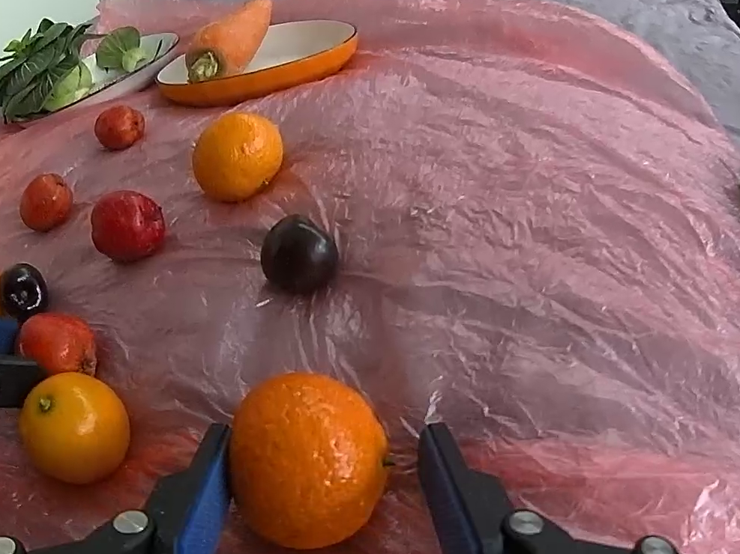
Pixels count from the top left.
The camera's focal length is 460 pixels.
What's nearer the camera in this picture, the orange @ column 310, row 445 or the carrot @ column 226, row 43?
The orange.

What's the orange @ column 310, row 445's width, in millimeters?
37 mm.

What's the depth to the pink plastic sheet @ column 559, row 280, in millimeters?
143 mm.

Estimate the true distance between the orange @ column 310, row 445 and the carrot @ column 226, row 43. [millimeters]
309 mm.

